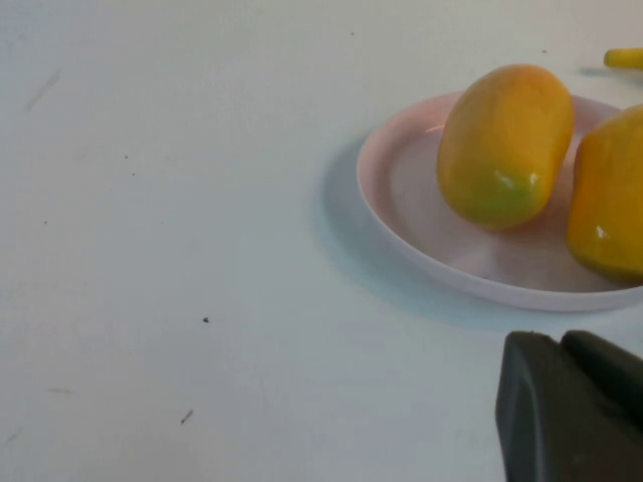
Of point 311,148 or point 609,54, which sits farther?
point 609,54

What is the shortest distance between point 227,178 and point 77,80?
185 millimetres

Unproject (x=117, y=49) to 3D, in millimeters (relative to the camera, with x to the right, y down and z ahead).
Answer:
(-168, -172, 514)

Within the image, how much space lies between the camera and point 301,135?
1.343ft

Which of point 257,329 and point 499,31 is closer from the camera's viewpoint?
point 257,329

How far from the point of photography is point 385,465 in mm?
231

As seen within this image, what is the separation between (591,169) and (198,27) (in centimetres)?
38.6

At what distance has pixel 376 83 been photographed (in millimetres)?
461

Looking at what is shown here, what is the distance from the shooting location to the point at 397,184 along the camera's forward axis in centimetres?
35.9

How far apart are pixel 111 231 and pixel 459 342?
0.195m

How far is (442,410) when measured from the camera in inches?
9.78

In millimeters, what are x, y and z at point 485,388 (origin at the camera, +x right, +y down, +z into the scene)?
(70, 56, 256)

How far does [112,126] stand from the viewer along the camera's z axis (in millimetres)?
421

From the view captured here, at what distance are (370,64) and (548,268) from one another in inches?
9.92

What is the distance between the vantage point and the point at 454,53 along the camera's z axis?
1.633ft

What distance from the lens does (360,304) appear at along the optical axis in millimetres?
293

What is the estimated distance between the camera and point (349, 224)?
33.8 cm

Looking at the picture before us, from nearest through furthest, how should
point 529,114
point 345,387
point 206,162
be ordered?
point 345,387 → point 529,114 → point 206,162

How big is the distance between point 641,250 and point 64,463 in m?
0.249

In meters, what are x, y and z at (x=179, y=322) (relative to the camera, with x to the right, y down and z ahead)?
(-0.065, 0.032, 0.286)

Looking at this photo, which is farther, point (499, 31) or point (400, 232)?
point (499, 31)

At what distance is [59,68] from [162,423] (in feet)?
1.160

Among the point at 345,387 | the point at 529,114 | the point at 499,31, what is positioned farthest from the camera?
the point at 499,31
